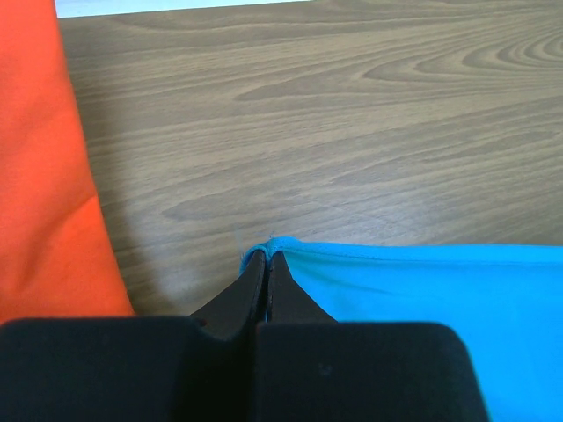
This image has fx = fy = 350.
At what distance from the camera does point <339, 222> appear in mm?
About 236 millimetres
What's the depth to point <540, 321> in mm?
About 252 millimetres
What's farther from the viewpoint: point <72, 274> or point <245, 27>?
Point <245, 27>
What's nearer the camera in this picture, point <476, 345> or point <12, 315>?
Point <12, 315>
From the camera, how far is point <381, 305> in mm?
About 232 millimetres
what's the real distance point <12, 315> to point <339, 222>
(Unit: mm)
About 181 millimetres
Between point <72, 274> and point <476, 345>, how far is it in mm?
About 254 millimetres
